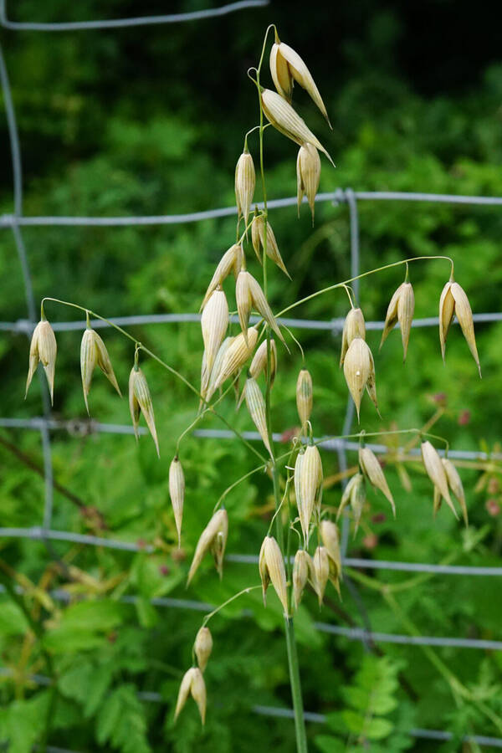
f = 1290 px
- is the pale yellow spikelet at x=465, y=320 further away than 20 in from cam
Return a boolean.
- False
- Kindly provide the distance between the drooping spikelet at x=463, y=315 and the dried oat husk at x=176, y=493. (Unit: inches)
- 3.5 in.
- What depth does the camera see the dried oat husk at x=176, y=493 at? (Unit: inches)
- 13.6 in.
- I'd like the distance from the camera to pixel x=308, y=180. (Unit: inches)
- 12.8 in.
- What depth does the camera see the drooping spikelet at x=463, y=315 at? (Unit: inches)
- 12.7 in.
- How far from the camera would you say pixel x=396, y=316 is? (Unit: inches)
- 13.2 in.
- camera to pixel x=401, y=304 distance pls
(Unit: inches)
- 12.9 in.
